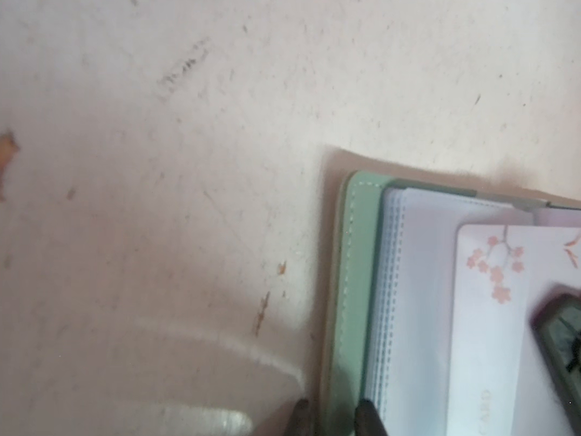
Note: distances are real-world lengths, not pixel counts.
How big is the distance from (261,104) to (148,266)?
0.041 metres

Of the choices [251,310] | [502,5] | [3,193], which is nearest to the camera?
[3,193]

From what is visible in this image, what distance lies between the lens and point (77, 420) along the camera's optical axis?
76 millimetres

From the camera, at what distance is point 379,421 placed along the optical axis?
0.270 ft

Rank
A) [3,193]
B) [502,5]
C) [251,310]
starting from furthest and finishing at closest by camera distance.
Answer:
1. [502,5]
2. [251,310]
3. [3,193]

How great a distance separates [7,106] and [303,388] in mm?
85

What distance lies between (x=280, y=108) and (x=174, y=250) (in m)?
0.039

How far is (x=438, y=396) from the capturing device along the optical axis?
0.100m

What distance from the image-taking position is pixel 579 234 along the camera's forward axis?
0.101m

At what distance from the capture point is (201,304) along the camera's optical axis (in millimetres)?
84

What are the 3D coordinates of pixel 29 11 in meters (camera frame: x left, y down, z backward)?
(0.044, -0.033, -0.067)

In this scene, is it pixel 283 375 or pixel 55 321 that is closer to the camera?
pixel 55 321

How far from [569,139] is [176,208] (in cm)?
16.5

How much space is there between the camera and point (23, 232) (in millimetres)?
69

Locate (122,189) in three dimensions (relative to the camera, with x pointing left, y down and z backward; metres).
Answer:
(0.032, -0.005, -0.075)

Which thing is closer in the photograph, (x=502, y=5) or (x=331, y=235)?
(x=331, y=235)

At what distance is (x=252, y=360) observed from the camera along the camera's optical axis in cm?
9.1

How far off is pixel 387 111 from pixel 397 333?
5.8 centimetres

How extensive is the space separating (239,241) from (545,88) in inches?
5.35

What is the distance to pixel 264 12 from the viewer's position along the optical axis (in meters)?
0.084

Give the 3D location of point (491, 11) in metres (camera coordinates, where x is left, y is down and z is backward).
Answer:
(-0.069, -0.066, -0.117)

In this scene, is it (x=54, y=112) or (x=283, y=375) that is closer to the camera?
(x=54, y=112)

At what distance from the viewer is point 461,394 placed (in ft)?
0.332
